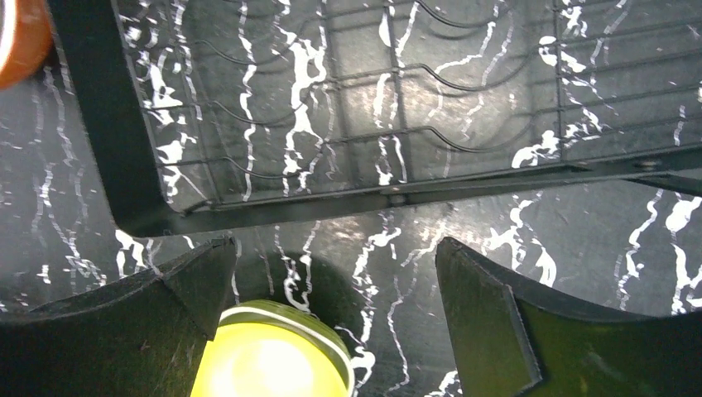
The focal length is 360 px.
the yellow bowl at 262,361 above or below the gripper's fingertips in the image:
below
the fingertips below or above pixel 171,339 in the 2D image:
above
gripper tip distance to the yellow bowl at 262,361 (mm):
138
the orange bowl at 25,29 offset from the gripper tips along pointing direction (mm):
121
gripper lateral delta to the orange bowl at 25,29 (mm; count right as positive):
-172
